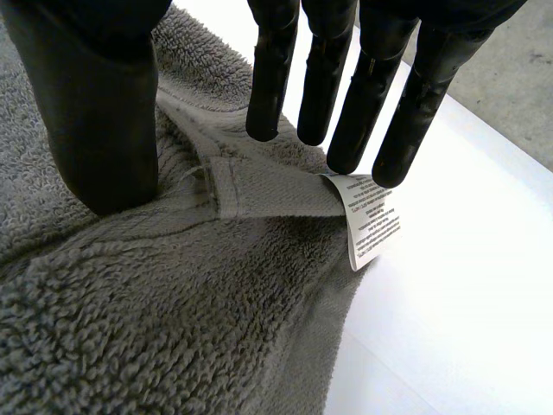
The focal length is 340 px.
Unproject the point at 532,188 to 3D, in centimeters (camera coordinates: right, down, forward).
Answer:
(35.2, -2.3, 45.8)

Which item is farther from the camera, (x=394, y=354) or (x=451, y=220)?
(x=451, y=220)

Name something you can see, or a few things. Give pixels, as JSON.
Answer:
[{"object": "white label", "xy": [371, 225]}]

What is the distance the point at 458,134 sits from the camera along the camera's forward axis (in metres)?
0.46

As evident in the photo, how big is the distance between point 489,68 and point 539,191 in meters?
0.20

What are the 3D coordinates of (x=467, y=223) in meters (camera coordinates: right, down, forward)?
(0.198, 0.019, 0.345)

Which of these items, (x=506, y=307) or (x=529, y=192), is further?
(x=529, y=192)

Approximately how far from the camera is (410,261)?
27.8 centimetres

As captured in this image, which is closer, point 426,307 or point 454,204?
point 426,307

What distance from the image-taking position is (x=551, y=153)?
52.8 centimetres

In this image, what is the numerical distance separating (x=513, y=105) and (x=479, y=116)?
0.154ft

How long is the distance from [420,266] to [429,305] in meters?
0.03

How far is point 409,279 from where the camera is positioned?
26.6cm

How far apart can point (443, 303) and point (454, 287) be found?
0.95 inches

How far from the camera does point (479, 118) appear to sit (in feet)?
1.74

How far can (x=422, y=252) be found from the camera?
0.29 m

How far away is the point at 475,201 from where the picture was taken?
37.5 cm

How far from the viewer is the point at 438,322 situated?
0.25 meters
